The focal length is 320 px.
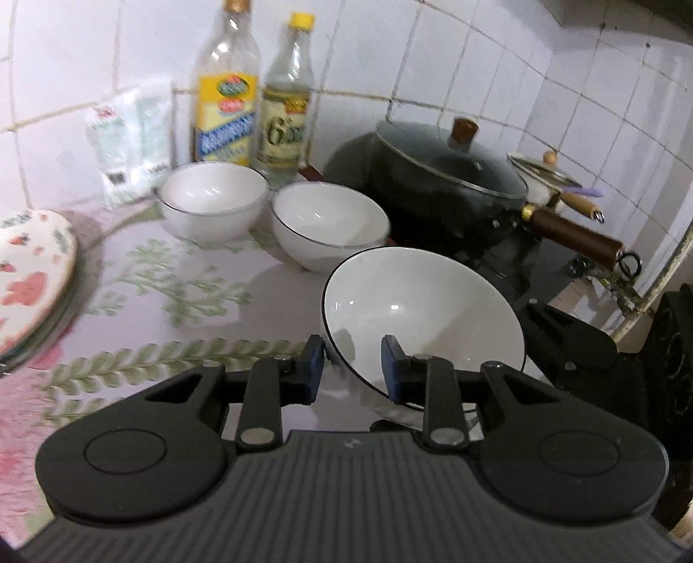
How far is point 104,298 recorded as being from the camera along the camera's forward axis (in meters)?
0.236

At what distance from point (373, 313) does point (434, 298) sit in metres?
0.046

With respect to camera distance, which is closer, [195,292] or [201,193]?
[195,292]

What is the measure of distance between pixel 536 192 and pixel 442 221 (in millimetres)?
414

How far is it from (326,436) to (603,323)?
1.080 m

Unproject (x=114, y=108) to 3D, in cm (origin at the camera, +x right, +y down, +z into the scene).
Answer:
(-27.4, -18.6, 26.7)

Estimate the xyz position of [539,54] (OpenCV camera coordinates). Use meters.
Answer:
(0.538, -0.607, 0.649)

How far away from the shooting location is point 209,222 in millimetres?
273

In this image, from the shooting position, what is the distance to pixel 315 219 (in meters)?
0.361

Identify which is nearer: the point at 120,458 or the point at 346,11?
the point at 120,458

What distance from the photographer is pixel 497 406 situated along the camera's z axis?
70 mm

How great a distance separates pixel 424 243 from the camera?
0.426m

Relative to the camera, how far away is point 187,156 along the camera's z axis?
0.391 meters

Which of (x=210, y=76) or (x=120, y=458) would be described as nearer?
(x=120, y=458)

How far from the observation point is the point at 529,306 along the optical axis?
21.9 centimetres

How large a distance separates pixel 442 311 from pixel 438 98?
1.800 feet

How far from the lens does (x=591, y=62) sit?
604 millimetres
